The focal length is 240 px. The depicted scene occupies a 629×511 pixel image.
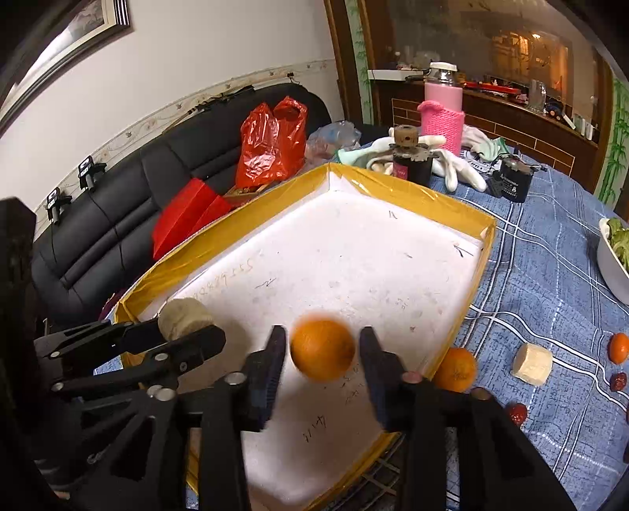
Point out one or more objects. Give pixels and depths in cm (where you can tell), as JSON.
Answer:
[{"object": "pink knit-covered flask", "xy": [442, 113], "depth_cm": 29.4}, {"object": "large white foam tray", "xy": [452, 307], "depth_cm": 18.0}, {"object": "small black battery", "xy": [511, 182], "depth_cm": 25.7}, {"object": "tabletop", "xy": [550, 251]}, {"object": "red plastic bag", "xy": [271, 141], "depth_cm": 73.5}, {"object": "black sofa", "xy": [118, 219], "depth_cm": 72.8}]

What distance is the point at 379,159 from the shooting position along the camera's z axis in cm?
32.3

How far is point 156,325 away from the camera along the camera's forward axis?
132mm

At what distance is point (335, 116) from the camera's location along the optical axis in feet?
4.89

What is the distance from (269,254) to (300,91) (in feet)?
4.14

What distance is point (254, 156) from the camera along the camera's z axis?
29.77 inches

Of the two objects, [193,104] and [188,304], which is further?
[193,104]

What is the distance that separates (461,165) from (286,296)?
29.3 cm

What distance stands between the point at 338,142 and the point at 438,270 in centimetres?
91.3

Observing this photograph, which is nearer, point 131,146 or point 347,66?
point 131,146

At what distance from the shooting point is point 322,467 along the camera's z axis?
4.37 inches

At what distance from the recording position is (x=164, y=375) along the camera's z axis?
83 mm

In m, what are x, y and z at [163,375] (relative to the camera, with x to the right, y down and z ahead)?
(-0.069, 0.047, 0.083)

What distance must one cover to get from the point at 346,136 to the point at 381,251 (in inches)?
35.50

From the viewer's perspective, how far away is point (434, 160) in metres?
0.29

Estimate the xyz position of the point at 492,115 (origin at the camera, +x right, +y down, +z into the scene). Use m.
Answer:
(0.723, -0.648, 0.663)

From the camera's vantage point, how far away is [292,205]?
0.29 meters

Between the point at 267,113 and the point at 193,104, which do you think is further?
the point at 193,104
